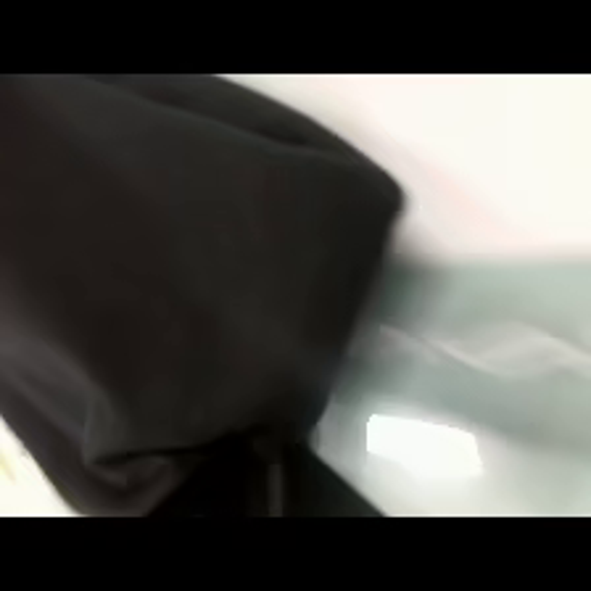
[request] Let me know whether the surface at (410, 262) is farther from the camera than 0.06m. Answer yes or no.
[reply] Yes.
